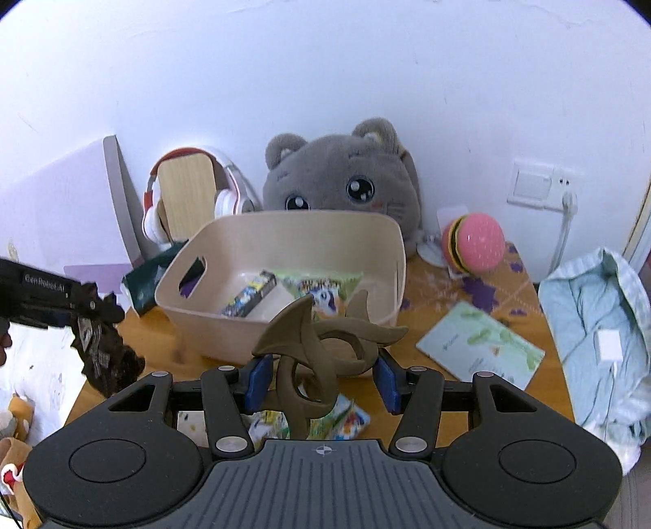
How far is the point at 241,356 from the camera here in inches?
14.28

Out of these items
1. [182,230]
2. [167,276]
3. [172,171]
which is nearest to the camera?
[167,276]

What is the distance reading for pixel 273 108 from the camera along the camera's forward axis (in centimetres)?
44.3

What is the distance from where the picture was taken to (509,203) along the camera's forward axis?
0.480m

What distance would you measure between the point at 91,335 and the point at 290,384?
25.9cm

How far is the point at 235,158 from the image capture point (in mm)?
514

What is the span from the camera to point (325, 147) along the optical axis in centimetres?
43.9

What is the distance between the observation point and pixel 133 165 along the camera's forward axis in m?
0.541

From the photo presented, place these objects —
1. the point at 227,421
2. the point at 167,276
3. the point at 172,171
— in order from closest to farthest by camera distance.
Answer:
the point at 227,421
the point at 167,276
the point at 172,171

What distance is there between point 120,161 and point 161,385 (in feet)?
2.249

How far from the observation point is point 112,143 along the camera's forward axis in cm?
48.8

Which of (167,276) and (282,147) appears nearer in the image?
(167,276)

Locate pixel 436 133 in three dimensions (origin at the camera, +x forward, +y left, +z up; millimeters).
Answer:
(429, -188, 253)

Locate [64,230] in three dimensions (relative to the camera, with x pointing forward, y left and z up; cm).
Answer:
(59.3, 69.8, 15.5)

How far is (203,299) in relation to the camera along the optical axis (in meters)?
0.445

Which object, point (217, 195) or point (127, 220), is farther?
point (127, 220)

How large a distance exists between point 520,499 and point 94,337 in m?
0.343

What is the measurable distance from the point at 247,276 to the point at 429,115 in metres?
0.407

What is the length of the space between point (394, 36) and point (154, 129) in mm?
472

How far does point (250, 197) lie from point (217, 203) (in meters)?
0.083

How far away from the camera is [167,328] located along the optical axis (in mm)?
456

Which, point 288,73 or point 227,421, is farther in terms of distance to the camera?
point 288,73

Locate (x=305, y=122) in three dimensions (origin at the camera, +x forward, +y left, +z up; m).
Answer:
(0.453, 0.027, 0.275)
